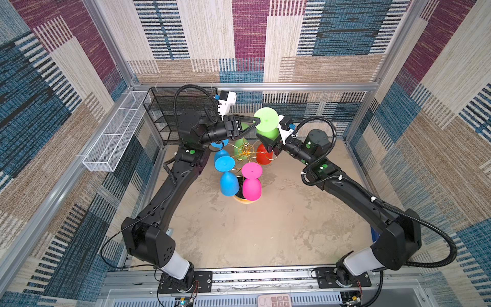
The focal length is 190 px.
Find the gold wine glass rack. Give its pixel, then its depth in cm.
(244, 155), 77.7 cm
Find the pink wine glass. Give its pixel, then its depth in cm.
(252, 171), 71.0 cm
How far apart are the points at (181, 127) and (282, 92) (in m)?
0.687
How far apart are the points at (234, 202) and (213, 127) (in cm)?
50.7
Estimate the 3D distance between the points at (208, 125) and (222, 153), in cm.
29.2
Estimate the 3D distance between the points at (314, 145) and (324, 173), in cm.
8.8
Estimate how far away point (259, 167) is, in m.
0.716
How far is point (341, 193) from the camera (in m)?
0.532
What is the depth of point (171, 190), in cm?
47.9
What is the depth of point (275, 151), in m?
0.641
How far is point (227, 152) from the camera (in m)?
0.873
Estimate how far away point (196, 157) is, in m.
0.534
